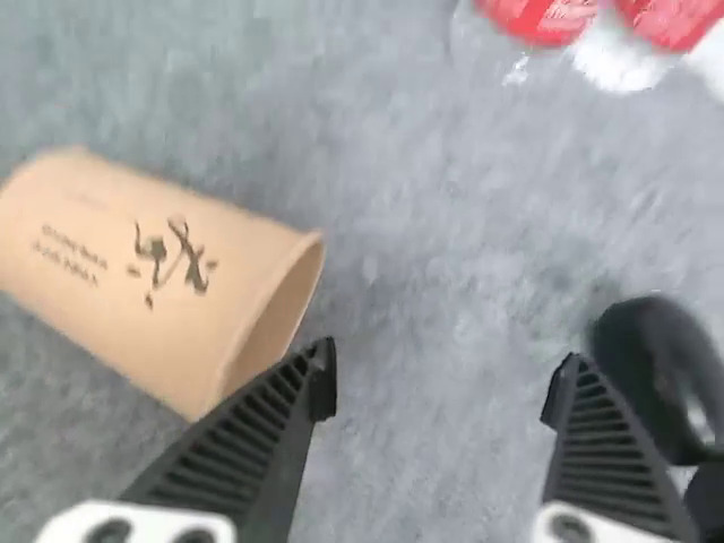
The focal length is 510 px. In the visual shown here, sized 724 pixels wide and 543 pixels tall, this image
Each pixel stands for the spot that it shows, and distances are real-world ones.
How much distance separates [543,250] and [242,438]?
0.643ft

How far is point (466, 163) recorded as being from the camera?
25.9 centimetres

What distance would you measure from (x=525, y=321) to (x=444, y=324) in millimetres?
40

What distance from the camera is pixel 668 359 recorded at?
0.206 metres

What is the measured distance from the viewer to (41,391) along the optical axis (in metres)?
0.182

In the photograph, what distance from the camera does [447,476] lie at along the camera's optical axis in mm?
204

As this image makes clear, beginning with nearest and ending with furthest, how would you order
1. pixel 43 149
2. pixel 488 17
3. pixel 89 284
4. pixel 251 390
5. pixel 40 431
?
pixel 251 390, pixel 89 284, pixel 40 431, pixel 43 149, pixel 488 17

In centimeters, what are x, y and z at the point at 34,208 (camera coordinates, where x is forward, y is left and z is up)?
(15.2, 10.0, 1.9)

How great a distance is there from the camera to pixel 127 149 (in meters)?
0.220

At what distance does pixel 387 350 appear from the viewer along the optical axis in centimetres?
21.6

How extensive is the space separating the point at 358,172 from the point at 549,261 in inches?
4.05

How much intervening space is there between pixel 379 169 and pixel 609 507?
190 mm

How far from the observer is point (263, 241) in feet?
0.479

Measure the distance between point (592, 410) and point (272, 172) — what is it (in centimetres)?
17.4

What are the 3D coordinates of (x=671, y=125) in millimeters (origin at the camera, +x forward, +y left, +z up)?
(303, -177, 87)

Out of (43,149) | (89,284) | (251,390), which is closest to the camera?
(251,390)

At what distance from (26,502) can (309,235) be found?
0.433 ft

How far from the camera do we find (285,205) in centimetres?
22.8

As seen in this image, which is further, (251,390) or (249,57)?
(249,57)

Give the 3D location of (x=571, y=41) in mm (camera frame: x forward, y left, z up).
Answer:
(254, -99, 114)

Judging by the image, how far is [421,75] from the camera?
10.71 inches

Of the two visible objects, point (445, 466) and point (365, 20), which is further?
point (365, 20)

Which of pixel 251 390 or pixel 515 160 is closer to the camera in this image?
pixel 251 390
